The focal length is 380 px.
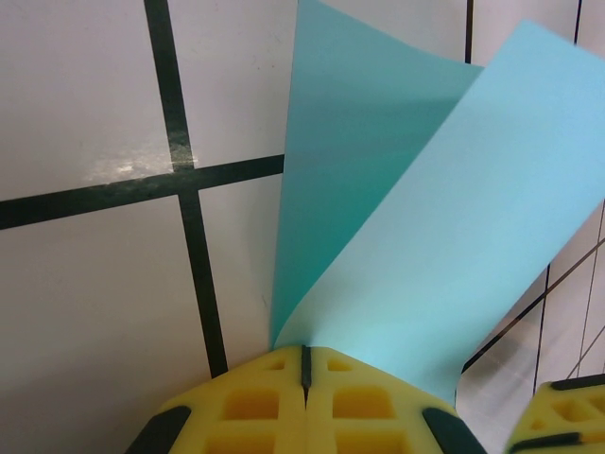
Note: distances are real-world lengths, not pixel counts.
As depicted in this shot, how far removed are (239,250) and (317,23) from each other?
2.04 inches

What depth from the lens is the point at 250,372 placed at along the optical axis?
7.7 cm

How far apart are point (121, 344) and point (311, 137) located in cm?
5.7

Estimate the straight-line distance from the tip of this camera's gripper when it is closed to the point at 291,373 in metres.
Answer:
0.018

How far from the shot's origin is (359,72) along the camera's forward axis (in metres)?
0.091

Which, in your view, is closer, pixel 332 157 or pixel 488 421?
pixel 332 157

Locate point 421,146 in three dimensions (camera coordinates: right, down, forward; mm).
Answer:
(34, -24, 106)

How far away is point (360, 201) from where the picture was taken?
0.095 metres

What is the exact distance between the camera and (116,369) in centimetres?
6.7

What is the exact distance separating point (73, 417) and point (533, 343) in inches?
9.28

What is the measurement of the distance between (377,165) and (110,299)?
0.069m

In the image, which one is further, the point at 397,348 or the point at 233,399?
the point at 397,348

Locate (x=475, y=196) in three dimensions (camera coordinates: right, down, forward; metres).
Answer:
(0.055, -0.010, 0.118)

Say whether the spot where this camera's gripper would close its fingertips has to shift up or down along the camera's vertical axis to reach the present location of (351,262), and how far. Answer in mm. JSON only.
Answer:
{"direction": "up", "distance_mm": 26}

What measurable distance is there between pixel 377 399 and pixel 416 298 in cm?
5.1

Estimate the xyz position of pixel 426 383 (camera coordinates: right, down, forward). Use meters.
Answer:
(0.047, 0.057, 0.138)

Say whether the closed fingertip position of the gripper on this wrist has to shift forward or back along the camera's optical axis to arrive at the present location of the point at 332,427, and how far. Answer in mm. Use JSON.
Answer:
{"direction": "back", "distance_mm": 35}

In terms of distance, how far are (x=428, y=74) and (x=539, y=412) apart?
0.391ft

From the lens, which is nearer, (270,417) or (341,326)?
(270,417)

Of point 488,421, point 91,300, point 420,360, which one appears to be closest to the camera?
point 91,300

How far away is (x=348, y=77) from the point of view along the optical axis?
8.9cm

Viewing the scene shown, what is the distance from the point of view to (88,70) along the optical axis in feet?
0.183

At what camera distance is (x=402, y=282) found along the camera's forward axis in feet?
0.357

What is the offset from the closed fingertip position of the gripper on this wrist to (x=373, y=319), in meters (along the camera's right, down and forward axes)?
(0.019, -0.009, 0.012)

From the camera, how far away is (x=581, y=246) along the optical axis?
0.806 ft

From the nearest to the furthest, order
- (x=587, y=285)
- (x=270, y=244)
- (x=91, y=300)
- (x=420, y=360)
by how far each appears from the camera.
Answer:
1. (x=91, y=300)
2. (x=270, y=244)
3. (x=420, y=360)
4. (x=587, y=285)

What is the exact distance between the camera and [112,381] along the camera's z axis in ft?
0.218
